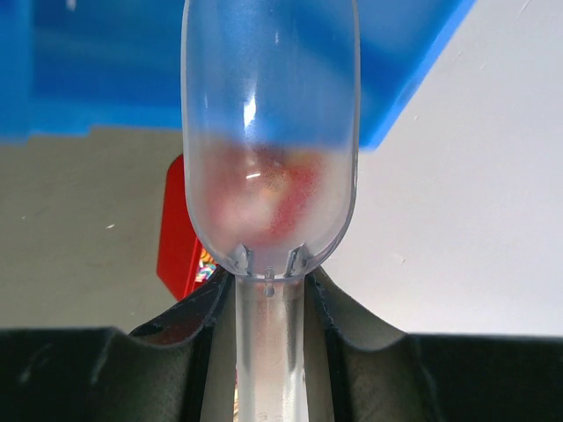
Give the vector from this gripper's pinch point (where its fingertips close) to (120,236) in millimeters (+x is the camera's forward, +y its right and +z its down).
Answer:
(163, -142, 1)

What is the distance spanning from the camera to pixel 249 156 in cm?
11.8

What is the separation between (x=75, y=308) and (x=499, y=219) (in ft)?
1.699

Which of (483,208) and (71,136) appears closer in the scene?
(71,136)

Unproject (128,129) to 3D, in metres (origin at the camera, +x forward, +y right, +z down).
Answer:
(0.243, -0.108, -0.060)

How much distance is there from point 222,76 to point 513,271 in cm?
50.5

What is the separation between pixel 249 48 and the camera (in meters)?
0.111

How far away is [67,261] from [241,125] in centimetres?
24.6

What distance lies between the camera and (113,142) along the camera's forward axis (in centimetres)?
24.2

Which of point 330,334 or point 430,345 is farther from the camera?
point 330,334

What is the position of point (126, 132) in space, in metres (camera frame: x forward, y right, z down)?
(0.243, -0.110, -0.058)

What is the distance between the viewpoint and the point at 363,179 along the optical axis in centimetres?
58.5

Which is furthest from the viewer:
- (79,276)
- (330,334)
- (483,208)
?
(483,208)

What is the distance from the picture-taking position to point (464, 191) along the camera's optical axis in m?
0.480

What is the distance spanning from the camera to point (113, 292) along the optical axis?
1.183 feet

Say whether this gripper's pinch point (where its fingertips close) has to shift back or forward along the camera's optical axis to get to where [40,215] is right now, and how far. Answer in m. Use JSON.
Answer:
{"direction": "forward", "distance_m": 0.089}

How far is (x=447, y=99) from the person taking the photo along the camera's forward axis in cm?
45.9

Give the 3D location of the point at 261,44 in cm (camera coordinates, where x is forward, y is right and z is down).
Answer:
(11.0, -0.6, -5.5)

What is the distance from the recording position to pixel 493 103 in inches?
16.74

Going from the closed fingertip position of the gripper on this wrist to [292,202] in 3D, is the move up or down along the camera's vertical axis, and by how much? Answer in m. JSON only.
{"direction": "up", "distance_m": 0.024}

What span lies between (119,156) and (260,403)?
8.14 inches

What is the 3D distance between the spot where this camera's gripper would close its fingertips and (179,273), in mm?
228

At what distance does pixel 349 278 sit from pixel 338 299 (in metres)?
0.598

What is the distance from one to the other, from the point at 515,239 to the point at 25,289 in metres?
0.548

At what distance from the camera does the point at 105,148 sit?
23.9cm

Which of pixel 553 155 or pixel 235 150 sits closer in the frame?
pixel 235 150

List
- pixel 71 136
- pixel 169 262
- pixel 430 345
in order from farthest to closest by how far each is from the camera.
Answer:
pixel 169 262, pixel 71 136, pixel 430 345
